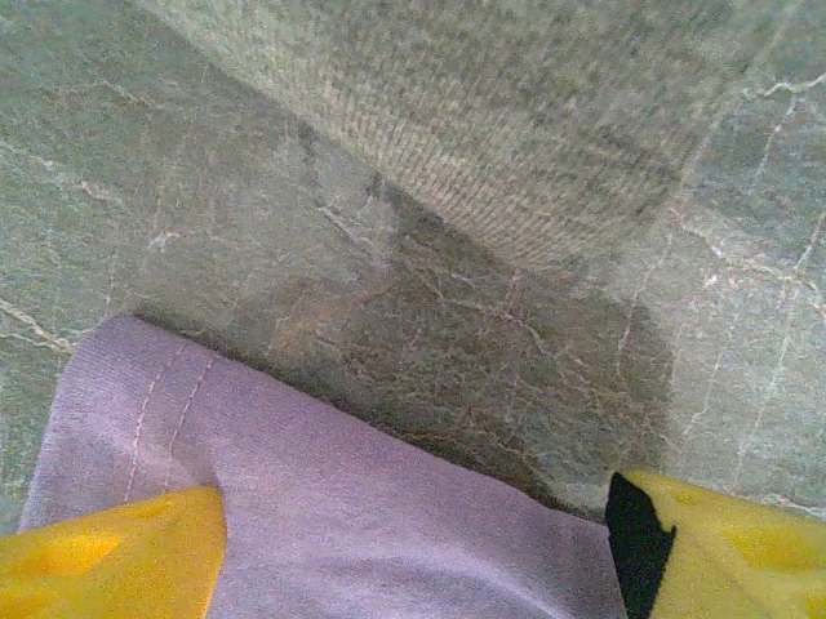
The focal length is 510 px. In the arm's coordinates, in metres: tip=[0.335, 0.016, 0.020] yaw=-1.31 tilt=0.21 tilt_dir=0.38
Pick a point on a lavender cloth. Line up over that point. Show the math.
Lavender cloth: pixel (351, 522)
Spot straight below the gripper: (413, 498)
Gap right in the picture ≈ -0.011 m
Gap up in the picture ≈ -0.004 m
Picture right, in the arm's axes = (cos(yaw), sin(yaw)) = (cos(-1.31), sin(-1.31)) = (0.258, -0.966)
Picture up, in the arm's axes = (-sin(yaw), cos(yaw)) = (0.966, 0.258)
Move = gap right × picture right + gap up × picture up = -0.011 × (0.258, -0.966) + (-0.004) × (0.966, 0.258) = (-0.007, 0.010) m
Goal = tip + move = (0.335, 0.016) + (-0.007, 0.010) = (0.328, 0.026) m
Length of the move = √((-0.007)² + 0.010²) = 0.012 m
Already lined up (within 0.02 m)? 0.012 < 0.02, so yes
